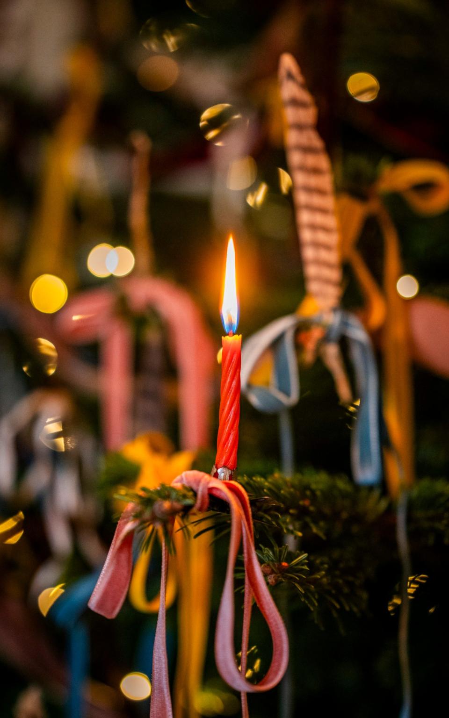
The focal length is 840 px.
Q: Measure longest side of the striped paper ornament at <311, 189>. (in mm) Return JSON.
A: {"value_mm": 165}
Q: Measure longest side of the lit candle at <229, 375>. (in mm) Return JSON.
A: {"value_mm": 114}
Q: Would a 30 millimetres slot accommodate the blue ribbon at <290, 384> widthwise? Return JSON.
A: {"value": false}
Q: how wide the striped paper ornament at <311, 189> is (mm)? Return JSON.
A: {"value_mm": 25}
